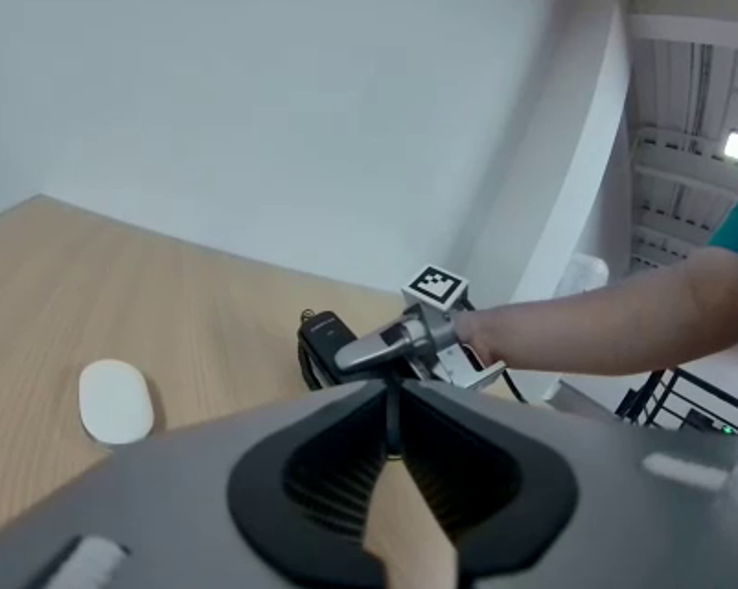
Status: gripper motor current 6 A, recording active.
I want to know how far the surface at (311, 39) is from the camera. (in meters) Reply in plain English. Approximately 0.423 m.
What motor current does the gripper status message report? The gripper motor current is reported as 6 A.
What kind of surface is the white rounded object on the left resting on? A light wood-look tabletop
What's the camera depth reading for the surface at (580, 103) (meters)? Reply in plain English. It's 0.692 m away.
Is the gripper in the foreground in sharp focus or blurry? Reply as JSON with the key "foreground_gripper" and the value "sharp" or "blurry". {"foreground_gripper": "blurry"}
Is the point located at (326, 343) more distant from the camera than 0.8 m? no
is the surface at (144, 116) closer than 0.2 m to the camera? no
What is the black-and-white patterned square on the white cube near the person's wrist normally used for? It is a marker that lets a camera track position and orientation.
